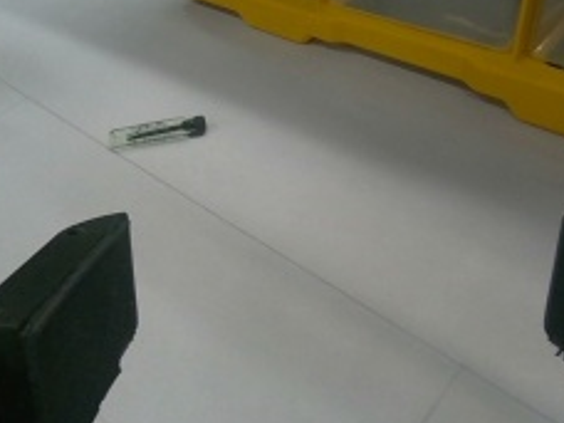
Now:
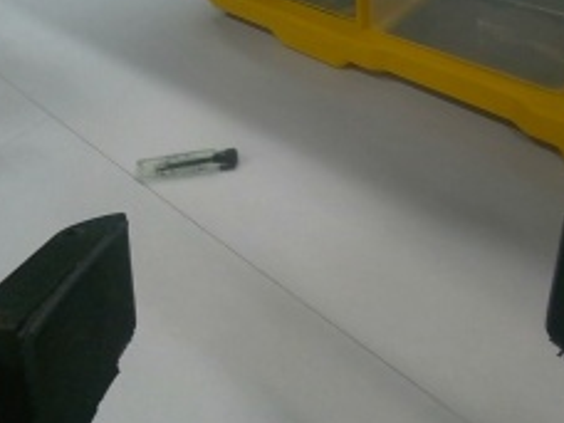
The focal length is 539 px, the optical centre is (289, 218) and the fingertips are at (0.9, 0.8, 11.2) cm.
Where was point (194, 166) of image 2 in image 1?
[164, 134]
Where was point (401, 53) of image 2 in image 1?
[358, 23]
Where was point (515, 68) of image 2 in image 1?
[463, 32]
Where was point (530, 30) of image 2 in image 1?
out of view
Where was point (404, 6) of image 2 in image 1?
out of view
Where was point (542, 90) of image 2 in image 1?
[487, 48]
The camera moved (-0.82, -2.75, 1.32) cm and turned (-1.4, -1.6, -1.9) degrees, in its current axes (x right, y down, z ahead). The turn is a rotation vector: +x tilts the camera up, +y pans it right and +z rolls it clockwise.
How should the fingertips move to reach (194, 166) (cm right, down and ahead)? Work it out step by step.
Match in image 1: (164, 134)
Lens distortion: small
Without the rotation = (164, 134) rotated by (1.4, 1.6, 1.9) degrees = (182, 117)
Disparity in y = 117 - 166 = -49 px
Pixels from centre = 117 - 218 = -101 px
Depth = (focal length * move down - pixels from centre * move ahead) / disparity = (539 * (-2.75) - (-101) * 1.32) / (-49) = (-1482.25 - (-133.32)) / (-49) = -1348.93 / (-49) = 27.5 cm
Right of the camera = (x - centre x) * depth / focal length = (194 - 289) * 27.5 / 539 = -4.8 cm
Down from the camera = (y - centre y) * depth / focal length = (166 - 218) * 27.5 / 539 = -2.7 cm
Offset = (right, down, depth) - fingertips = (-4.8, -2.7, 27.5) - (0.9, 0.8, 11.2) = (-5.7, -3.5, 16.3) cm
Between the fingers? no
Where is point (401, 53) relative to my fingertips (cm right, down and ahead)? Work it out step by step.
Match in image 1: (358, 23)
Lens distortion: small
Without the rotation = (358, 23) rotated by (1.4, 1.6, 1.9) degrees = (381, 10)
Disparity in y = 10 - 53 = -43 px
Pixels from centre = 10 - 218 = -208 px
Depth = (focal length * move down - pixels from centre * move ahead) / disparity = (539 * (-2.75) - (-208) * 1.32) / (-43) = (-1482.25 - (-274.56)) / (-43) = -1207.69 / (-43) = 28.1 cm
Right of the camera = (x - centre x) * depth / focal length = (401 - 289) * 28.1 / 539 = 5.8 cm
Down from the camera = (y - centre y) * depth / focal length = (53 - 218) * 28.1 / 539 = -8.6 cm
Offset = (right, down, depth) - fingertips = (5.8, -8.6, 28.1) - (0.9, 0.8, 11.2) = (4.9, -9.4, 16.9) cm
Between the fingers? no
